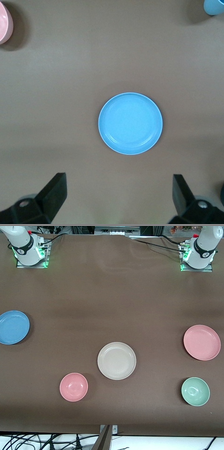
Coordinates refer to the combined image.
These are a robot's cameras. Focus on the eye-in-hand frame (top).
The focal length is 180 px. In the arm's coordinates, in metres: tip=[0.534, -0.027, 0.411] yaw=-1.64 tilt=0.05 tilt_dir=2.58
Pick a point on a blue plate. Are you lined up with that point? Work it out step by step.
Blue plate: pixel (130, 123)
Where the gripper would land: (132, 110)
Offset right in the image ~ -0.003 m
Offset up in the image ~ -0.042 m
Image right, in the arm's axes = (cos(yaw), sin(yaw)) = (cos(-1.64), sin(-1.64)) = (-0.069, -0.998)
Image up, in the arm's axes = (-sin(yaw), cos(yaw)) = (0.998, -0.069)
Move = offset right * image right + offset up * image up = -0.003 * (-0.069, -0.998) + (-0.042) * (0.998, -0.069) = (-0.042, 0.006) m
Goal = tip + move = (0.534, -0.027) + (-0.042, 0.006) = (0.492, -0.021) m
Length of the move = sqrt((-0.042)**2 + 0.006**2) = 0.042 m
Lined up (within 0.02 m)? 0.042 >= 0.02, so no
